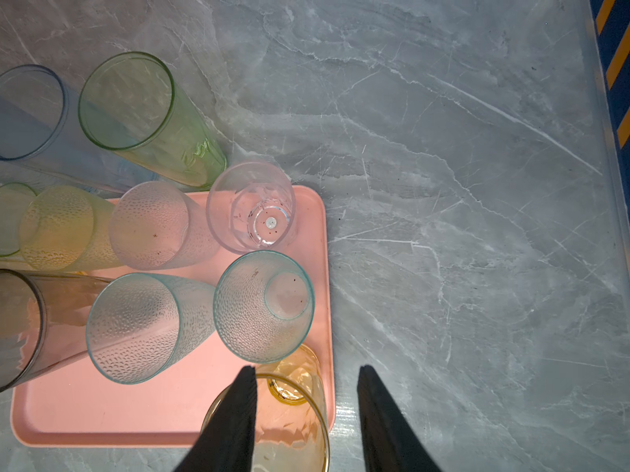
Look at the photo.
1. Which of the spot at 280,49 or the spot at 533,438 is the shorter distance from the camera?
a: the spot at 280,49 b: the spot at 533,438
b
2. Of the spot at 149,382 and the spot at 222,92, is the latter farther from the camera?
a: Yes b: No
a
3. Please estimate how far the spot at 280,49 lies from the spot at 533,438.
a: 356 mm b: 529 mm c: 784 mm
b
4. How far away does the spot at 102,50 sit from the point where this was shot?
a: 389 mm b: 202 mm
a
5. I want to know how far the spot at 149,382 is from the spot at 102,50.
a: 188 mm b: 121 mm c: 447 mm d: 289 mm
c
